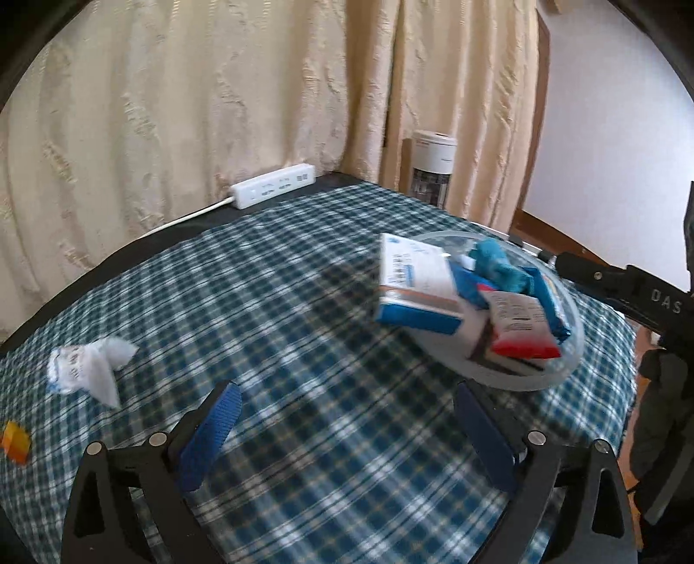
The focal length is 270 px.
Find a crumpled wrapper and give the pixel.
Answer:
(87, 369)

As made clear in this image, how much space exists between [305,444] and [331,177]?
56.3 cm

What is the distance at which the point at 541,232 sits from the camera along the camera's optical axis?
6.689 ft

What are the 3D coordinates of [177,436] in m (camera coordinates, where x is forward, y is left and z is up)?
(0.065, 0.055, -0.042)

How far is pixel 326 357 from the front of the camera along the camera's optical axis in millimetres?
220

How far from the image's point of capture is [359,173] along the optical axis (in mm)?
572

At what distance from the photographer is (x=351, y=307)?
261 mm

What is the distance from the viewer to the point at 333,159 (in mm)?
558

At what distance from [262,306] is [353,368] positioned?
0.382 ft

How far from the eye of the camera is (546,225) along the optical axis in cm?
196.3

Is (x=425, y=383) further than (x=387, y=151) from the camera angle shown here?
No

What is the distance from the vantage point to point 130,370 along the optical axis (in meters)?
0.19

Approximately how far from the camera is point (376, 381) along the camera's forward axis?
0.20m

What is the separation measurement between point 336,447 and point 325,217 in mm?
338

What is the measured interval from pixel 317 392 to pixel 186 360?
12.7cm

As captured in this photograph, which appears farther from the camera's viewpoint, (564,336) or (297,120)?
(297,120)

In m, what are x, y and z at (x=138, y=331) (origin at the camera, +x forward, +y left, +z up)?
(0.230, 0.237, -0.030)

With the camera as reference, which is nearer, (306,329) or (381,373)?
(381,373)

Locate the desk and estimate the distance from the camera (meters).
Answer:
[304,304], 0.264 meters
